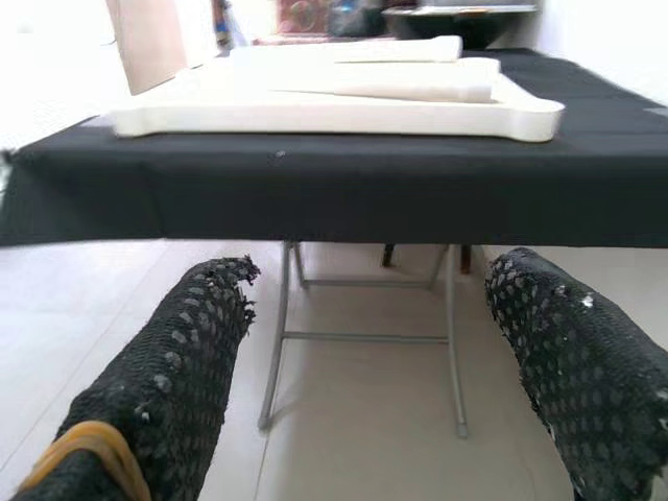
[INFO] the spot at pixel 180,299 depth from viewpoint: 7.8 centimeters
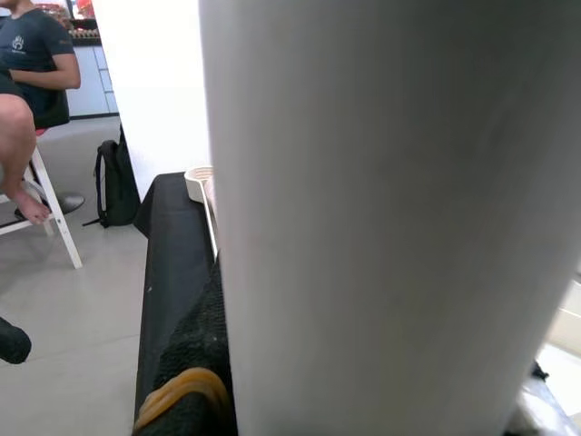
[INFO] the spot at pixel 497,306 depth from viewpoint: 5.3 centimeters
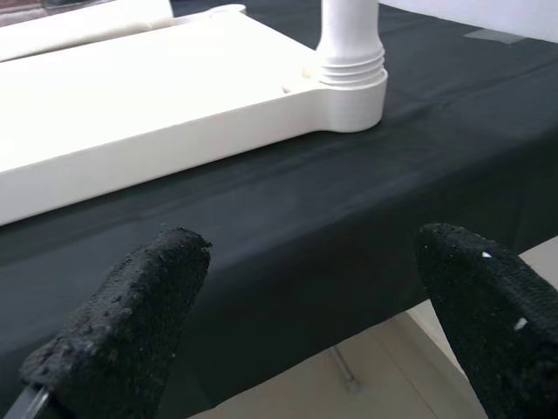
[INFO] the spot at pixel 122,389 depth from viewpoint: 6.0 centimeters
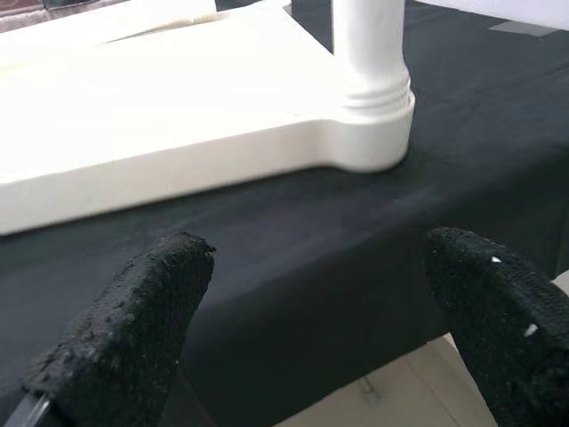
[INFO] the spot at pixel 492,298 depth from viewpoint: 7.2 centimeters
